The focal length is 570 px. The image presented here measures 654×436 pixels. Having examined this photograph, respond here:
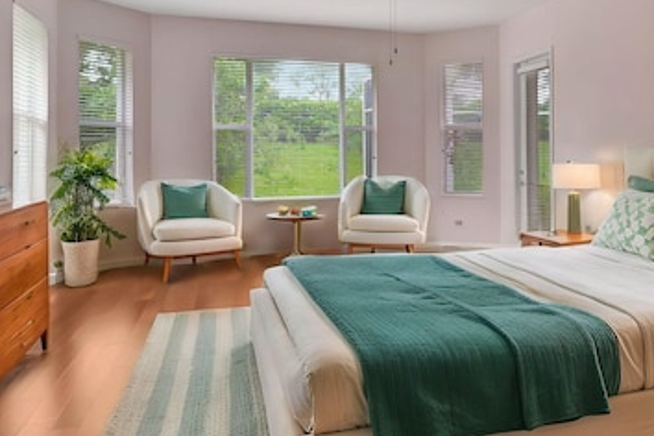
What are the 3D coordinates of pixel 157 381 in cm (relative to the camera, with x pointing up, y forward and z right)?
(-80, 312, -82)

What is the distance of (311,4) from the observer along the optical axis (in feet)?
17.9

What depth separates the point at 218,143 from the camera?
645 cm

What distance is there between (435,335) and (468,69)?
509cm

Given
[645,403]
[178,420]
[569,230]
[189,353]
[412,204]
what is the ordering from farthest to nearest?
[412,204] > [569,230] > [189,353] > [178,420] > [645,403]

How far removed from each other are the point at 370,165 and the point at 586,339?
501 centimetres

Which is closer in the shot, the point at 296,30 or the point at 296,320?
the point at 296,320

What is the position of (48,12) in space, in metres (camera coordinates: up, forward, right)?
(1.77, 5.12, -2.33)

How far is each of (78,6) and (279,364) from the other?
469cm

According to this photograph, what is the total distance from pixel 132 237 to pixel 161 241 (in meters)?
0.88

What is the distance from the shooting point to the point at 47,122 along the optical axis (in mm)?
5244

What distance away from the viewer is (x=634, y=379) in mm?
1975

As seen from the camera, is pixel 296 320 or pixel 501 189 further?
pixel 501 189

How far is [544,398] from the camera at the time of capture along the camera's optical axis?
1.85m

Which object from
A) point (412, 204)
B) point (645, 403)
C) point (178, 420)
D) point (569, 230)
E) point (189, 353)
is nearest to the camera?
point (645, 403)

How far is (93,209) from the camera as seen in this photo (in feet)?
18.0

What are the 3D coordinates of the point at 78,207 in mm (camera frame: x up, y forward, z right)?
(116, 5343, -2108)

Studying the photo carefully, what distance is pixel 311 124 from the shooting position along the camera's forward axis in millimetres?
6618

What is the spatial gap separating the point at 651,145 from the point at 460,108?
2923 mm

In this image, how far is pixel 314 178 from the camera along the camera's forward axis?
6.69 metres

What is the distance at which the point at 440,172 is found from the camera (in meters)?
6.66

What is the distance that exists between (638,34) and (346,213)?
3.19 metres
